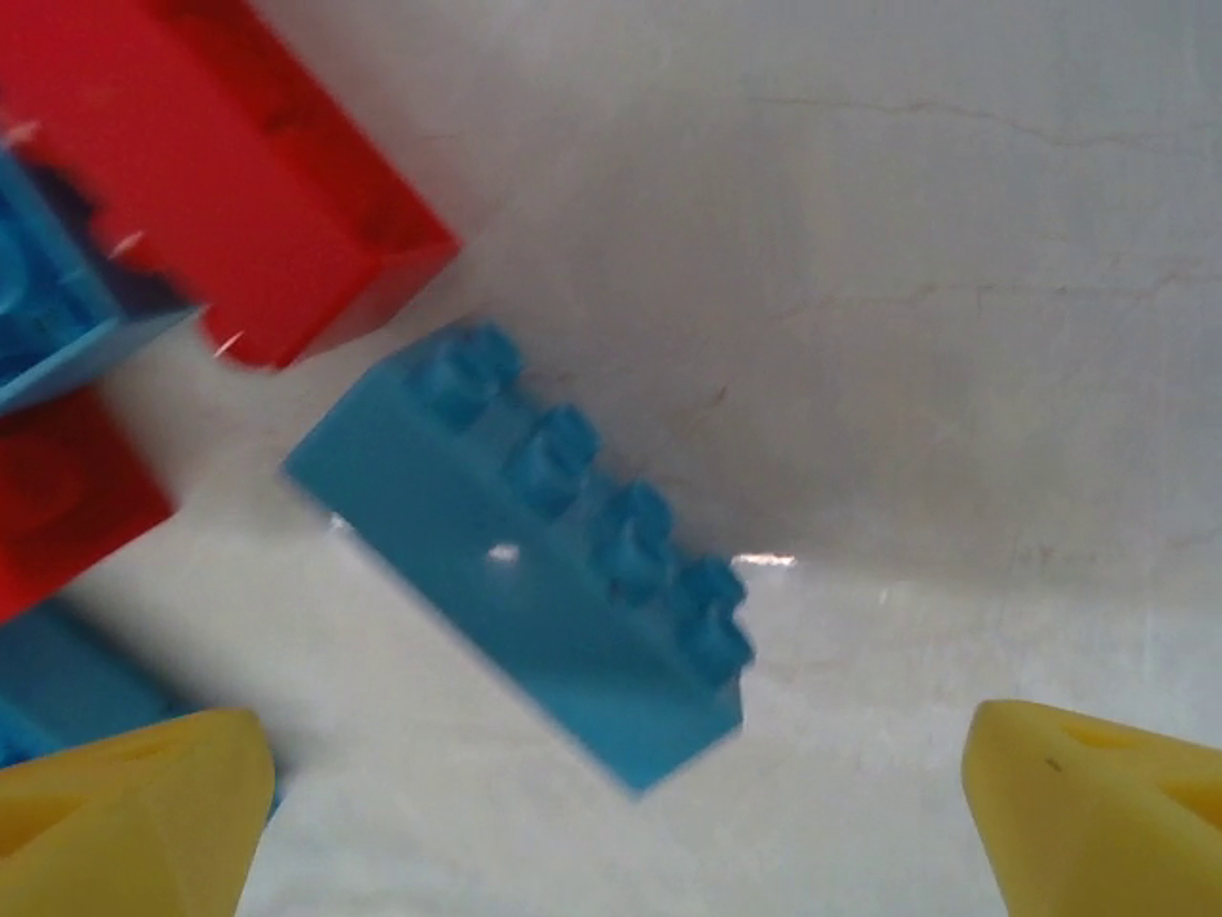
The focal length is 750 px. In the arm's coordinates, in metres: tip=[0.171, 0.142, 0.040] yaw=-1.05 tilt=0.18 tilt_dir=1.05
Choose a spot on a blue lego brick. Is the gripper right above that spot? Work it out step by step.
Blue lego brick: pixel (535, 554)
Where the gripper would land: (616, 723)
Error right in the image ≈ -0.010 m
Error up in the image ≈ 0.023 m
Image right, in the arm's axes = (cos(yaw), sin(yaw)) = (cos(-1.05), sin(-1.05)) = (0.498, -0.867)
Image up, in the arm's axes = (-sin(yaw), cos(yaw)) = (0.867, 0.498)
Move = error right × image right + error up × image up = -0.010 × (0.498, -0.867) + 0.023 × (0.867, 0.498) = (0.015, 0.020) m
Target = tip + move = (0.171, 0.142) + (0.015, 0.020) = (0.186, 0.162) m
Length of the move = √(0.015² + 0.020²) = 0.025 m
Lined up (within 0.02 m)? 0.025 ≥ 0.02, so no
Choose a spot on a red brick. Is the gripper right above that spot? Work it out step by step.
Red brick: pixel (230, 172)
Where the gripper would land: (616, 723)
Error right in the image ≈ -0.041 m
Error up in the image ≈ 0.067 m
Image right, in the arm's axes = (cos(yaw), sin(yaw)) = (cos(-1.05), sin(-1.05)) = (0.498, -0.867)
Image up, in the arm's axes = (-sin(yaw), cos(yaw)) = (0.867, 0.498)
Move = error right × image right + error up × image up = -0.041 × (0.498, -0.867) + 0.067 × (0.867, 0.498) = (0.038, 0.069) m
Target = tip + move = (0.171, 0.142) + (0.038, 0.069) = (0.209, 0.211) m
Length of the move = √(0.038² + 0.069²) = 0.079 m
Lined up (within 0.02 m)? 0.079 ≥ 0.02, so no
